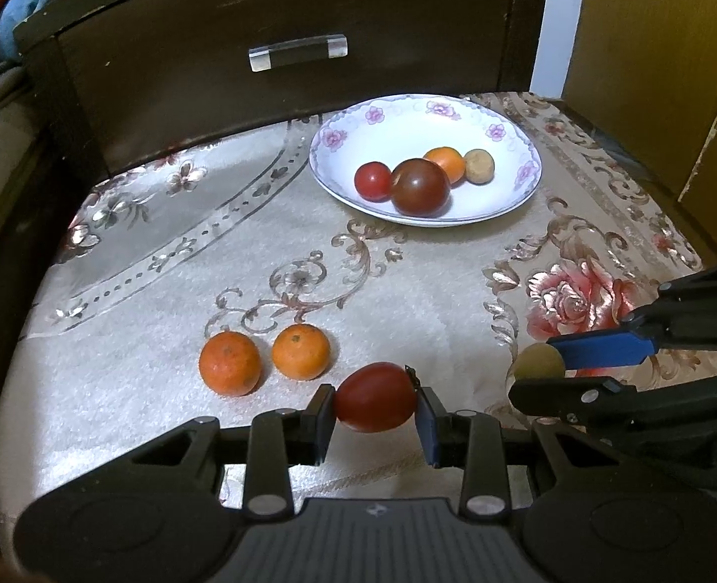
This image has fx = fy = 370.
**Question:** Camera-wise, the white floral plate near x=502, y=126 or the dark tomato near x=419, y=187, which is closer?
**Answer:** The dark tomato is closer.

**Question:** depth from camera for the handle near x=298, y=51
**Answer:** Somewhere near 281 mm.

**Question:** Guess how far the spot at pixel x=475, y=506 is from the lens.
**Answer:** It's about 56 mm away.

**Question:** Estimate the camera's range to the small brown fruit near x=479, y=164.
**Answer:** The camera is 262 mm from the small brown fruit near x=479, y=164.

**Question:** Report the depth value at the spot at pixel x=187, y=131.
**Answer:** About 325 mm from the camera.

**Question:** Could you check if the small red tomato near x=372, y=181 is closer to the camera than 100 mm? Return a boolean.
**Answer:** False

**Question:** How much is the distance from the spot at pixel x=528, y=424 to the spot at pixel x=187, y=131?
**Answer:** Roughly 384 mm.

